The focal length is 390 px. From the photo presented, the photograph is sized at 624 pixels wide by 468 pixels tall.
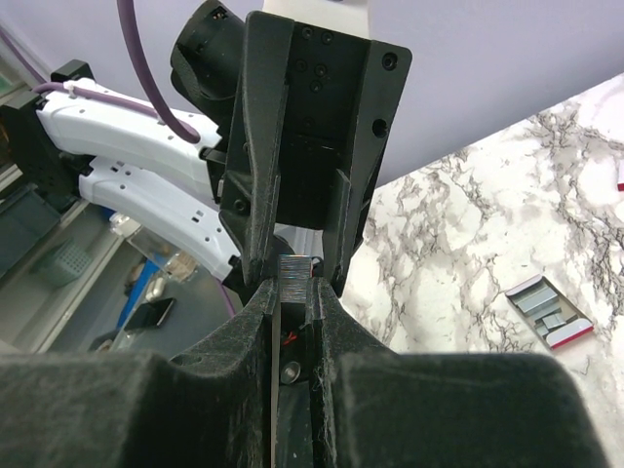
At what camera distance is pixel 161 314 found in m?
0.802

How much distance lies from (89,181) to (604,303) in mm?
519

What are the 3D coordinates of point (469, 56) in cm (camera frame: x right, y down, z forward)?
(23.3, -26.9, 57.0)

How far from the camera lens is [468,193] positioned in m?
0.536

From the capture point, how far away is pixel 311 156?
19.9 cm

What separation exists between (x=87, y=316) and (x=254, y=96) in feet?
7.729

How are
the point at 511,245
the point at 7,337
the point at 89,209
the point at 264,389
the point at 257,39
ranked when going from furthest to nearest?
the point at 89,209
the point at 7,337
the point at 511,245
the point at 257,39
the point at 264,389

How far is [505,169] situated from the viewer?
1.728ft

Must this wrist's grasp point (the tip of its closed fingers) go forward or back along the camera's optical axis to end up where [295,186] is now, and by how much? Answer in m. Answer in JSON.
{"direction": "forward", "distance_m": 0.057}

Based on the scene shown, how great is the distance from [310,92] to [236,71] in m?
0.089

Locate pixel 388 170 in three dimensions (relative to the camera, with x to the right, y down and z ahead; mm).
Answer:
(138, -121, 707)

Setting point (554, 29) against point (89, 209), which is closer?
point (554, 29)

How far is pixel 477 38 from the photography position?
1.816 feet

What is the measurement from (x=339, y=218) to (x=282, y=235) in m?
0.611

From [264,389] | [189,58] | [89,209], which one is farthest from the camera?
[89,209]

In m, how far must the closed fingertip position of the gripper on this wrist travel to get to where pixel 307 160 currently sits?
0.077

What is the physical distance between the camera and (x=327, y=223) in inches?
7.13

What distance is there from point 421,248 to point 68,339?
6.819 ft

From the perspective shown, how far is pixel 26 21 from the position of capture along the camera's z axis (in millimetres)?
594

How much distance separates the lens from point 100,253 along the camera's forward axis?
2.366 metres

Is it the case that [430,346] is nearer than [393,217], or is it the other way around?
[430,346]

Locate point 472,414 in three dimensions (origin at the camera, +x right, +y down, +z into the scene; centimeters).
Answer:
(1.3, 1.5, 3.1)

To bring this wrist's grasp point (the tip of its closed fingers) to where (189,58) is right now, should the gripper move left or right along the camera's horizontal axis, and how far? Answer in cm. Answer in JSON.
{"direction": "left", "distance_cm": 7.5}

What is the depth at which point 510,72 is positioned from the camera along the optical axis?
57.7 cm

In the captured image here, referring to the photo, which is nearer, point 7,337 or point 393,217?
point 393,217

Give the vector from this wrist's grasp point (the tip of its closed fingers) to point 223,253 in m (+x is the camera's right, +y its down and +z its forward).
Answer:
(-0.098, 0.002, 0.299)

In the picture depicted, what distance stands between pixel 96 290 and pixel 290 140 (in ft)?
7.928
